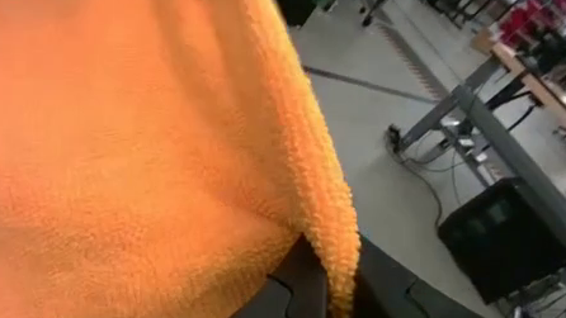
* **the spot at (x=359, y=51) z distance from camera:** 2.82 metres.
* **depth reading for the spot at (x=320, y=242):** 0.09 metres.
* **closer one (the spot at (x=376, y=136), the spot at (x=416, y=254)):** The spot at (x=416, y=254).
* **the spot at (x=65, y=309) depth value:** 0.12 metres.
